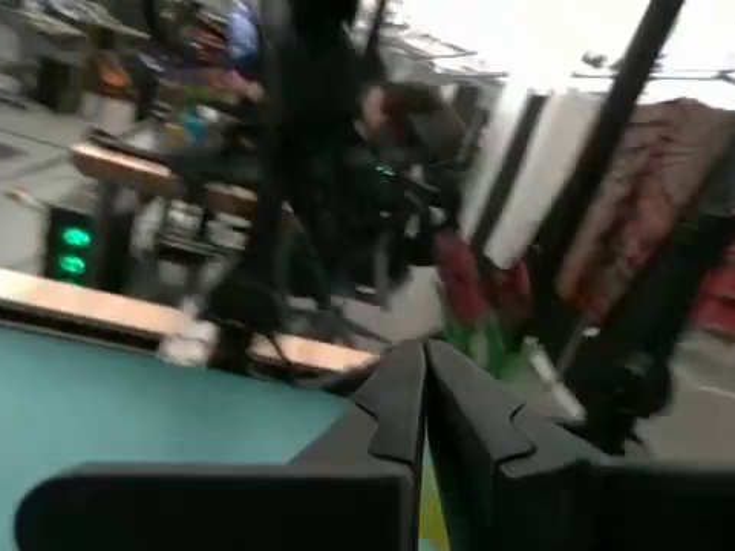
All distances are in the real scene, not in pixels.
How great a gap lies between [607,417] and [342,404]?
43.9cm

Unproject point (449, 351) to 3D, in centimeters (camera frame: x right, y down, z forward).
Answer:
(1.6, 1.5, 9.6)

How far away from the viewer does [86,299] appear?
0.741m

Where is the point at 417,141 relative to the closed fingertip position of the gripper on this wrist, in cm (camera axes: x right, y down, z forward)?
(1.6, -9.9, 18.6)

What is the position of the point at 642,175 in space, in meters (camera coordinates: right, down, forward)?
(1.543, -0.563, 2.726)

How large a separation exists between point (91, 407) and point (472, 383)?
56.6 centimetres

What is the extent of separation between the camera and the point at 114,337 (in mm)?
659

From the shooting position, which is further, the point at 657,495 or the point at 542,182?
the point at 542,182

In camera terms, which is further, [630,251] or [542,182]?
[542,182]

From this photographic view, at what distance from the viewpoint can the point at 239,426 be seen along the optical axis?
57.6 centimetres

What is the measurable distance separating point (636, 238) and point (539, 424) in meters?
2.947

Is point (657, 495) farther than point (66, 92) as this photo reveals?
No

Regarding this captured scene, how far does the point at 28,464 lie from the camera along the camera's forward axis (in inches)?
17.87

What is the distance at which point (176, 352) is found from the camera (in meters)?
0.654

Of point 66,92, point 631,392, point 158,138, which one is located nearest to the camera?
point 631,392

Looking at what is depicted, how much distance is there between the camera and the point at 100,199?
66.21 inches

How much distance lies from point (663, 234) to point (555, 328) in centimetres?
90.3

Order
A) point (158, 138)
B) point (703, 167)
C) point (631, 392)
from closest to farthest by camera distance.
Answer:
point (631, 392)
point (158, 138)
point (703, 167)

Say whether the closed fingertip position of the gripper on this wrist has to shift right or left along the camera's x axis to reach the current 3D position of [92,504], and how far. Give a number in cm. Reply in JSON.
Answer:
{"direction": "left", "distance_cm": 3.3}

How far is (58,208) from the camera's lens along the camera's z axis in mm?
2017

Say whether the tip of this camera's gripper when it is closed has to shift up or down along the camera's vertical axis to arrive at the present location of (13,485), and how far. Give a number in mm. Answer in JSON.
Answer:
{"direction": "down", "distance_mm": 161}

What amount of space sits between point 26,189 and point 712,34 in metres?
4.956

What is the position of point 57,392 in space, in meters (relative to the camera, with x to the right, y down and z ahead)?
(-0.335, 0.127, 0.543)

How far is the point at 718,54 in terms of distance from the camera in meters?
3.568

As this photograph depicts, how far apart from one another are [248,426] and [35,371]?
24.4cm

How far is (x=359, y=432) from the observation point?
65 millimetres

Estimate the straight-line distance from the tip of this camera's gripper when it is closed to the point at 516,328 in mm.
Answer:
334
